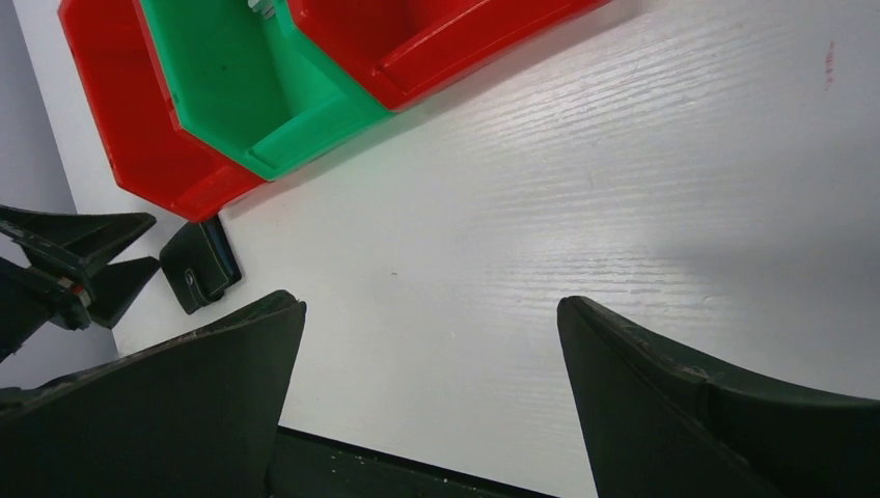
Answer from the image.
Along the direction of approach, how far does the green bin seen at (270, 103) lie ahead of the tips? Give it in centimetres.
19.6
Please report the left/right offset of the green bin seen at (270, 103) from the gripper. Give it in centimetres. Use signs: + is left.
11.5
